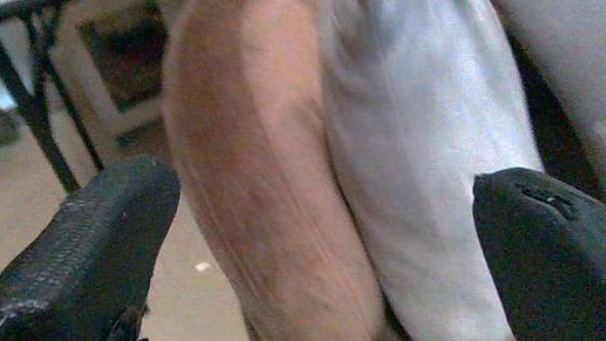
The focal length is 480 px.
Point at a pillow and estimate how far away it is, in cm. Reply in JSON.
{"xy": [426, 109], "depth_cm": 34.4}
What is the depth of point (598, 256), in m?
0.066
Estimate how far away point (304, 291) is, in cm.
39.3
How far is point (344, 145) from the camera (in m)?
0.384
